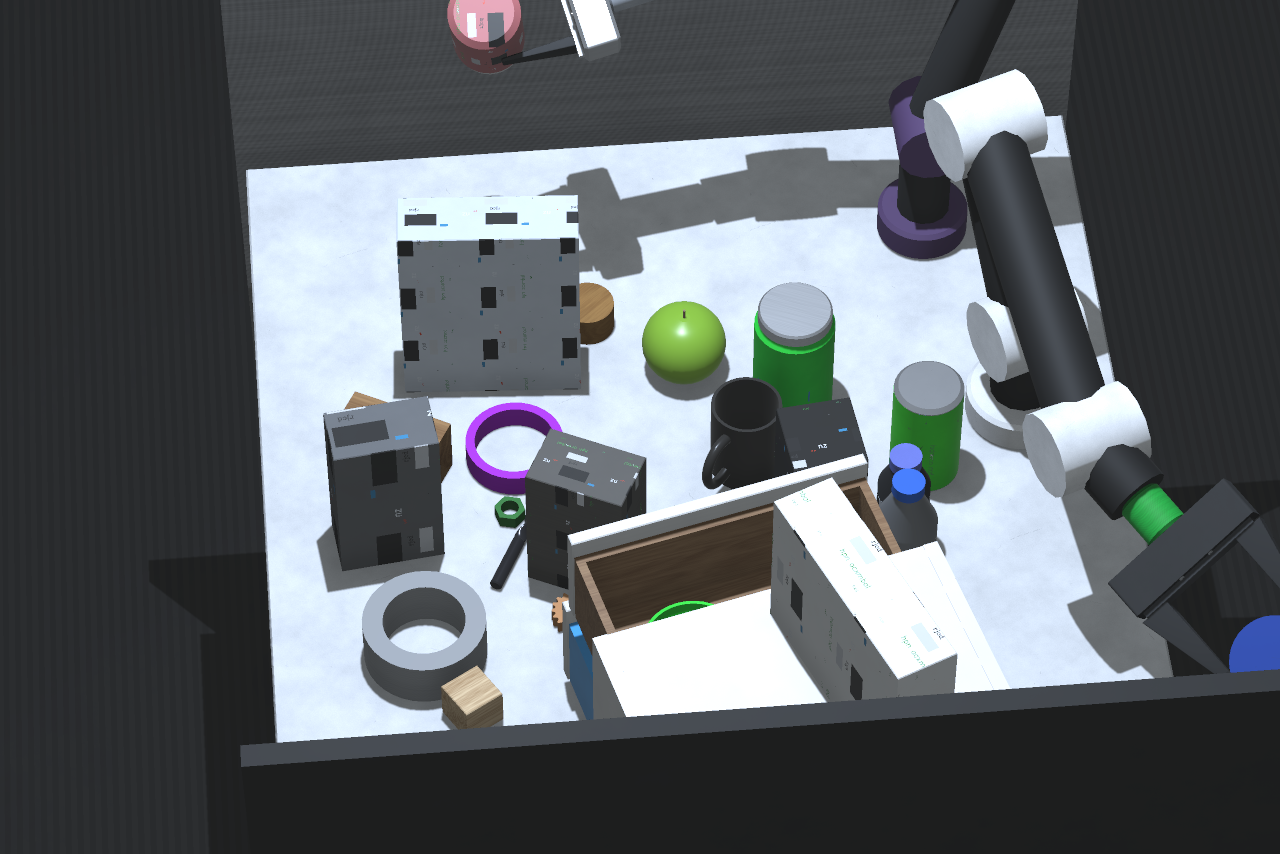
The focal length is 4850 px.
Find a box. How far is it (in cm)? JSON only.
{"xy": [489, 293], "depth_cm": 455.2}
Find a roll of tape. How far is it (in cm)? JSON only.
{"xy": [495, 422], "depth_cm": 462.5}
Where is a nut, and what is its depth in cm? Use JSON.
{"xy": [509, 505], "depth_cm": 456.7}
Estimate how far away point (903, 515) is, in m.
4.38
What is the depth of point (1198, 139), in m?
6.10
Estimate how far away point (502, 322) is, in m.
4.58
